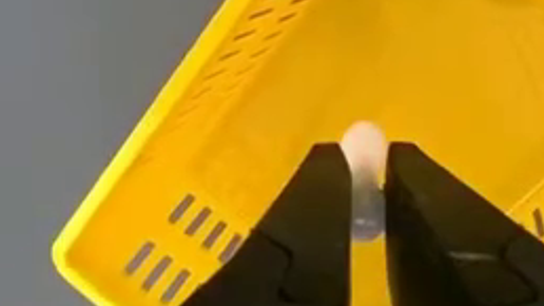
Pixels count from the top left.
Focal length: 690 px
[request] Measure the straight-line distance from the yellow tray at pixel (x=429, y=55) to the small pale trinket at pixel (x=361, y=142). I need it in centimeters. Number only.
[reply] 9.6
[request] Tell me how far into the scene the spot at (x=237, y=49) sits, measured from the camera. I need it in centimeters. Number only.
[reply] 17.1
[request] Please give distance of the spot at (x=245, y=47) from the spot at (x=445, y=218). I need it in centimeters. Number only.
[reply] 10.8
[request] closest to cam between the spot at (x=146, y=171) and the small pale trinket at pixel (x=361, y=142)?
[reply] small pale trinket at pixel (x=361, y=142)
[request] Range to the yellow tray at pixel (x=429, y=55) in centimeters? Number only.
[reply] 19.7
